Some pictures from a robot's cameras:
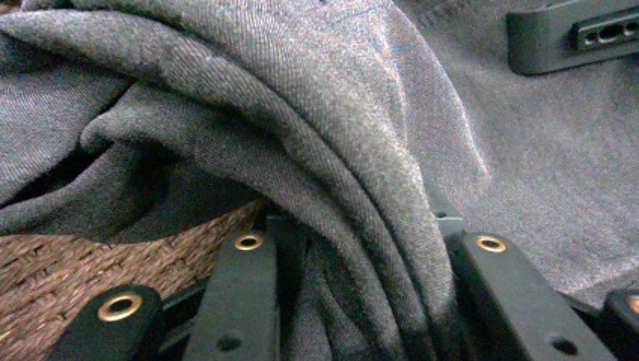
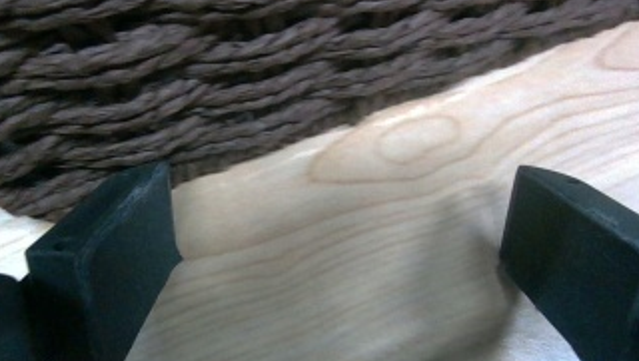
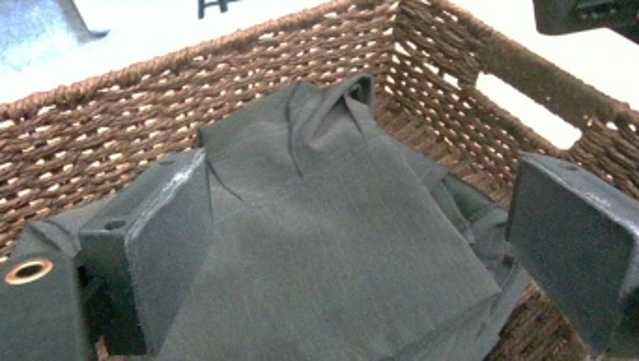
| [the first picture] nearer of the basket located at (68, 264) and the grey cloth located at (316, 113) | the grey cloth |
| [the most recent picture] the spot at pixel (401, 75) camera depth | 352 millimeters |
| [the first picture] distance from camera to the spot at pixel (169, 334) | 63 millimeters |
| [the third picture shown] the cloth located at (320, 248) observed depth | 247 millimeters |
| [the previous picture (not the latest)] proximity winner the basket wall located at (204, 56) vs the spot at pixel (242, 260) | the basket wall located at (204, 56) |
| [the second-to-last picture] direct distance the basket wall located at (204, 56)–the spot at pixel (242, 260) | 47 millimeters |
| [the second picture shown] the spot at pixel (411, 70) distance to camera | 108 millimeters |
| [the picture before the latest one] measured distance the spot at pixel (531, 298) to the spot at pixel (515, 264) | 7 millimeters |
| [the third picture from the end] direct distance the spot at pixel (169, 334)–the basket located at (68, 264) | 125 millimeters |
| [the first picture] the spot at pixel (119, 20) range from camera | 60 millimeters |
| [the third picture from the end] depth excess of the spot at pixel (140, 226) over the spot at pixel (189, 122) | 21 millimeters |
